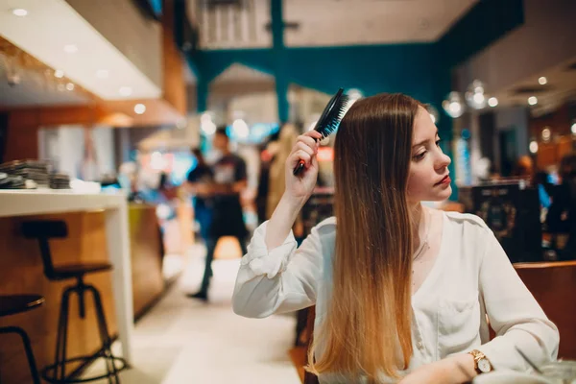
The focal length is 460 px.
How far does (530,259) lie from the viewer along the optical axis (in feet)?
5.11

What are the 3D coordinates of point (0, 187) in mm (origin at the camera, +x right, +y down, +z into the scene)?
(-1112, -17, 1792)

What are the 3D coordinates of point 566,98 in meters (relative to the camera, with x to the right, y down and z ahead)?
(1.94, -0.65, 3.21)

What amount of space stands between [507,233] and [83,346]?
2.60m

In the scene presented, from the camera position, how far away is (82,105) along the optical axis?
4.96 meters

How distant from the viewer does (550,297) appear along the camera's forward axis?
4.76 feet

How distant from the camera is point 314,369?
42.1 inches

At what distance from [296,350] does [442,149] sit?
1.30 m

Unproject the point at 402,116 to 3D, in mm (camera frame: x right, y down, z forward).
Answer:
(248, -163, 1003)

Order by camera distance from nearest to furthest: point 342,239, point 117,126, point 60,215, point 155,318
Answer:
point 342,239
point 60,215
point 155,318
point 117,126

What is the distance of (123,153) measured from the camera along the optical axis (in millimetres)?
8266

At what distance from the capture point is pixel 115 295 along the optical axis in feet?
9.10

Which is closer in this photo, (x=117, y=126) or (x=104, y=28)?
(x=104, y=28)

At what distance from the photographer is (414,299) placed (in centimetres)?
102

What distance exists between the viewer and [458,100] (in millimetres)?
7754

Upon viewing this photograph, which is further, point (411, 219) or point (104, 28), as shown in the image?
point (104, 28)

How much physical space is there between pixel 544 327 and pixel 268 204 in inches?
120

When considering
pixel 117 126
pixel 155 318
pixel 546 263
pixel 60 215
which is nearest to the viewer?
pixel 546 263

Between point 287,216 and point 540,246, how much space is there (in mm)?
1042

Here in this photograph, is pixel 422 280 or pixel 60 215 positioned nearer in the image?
pixel 422 280

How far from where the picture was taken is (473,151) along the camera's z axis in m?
10.5

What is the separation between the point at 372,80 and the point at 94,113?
15.2 ft

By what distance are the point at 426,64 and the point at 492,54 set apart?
1684mm
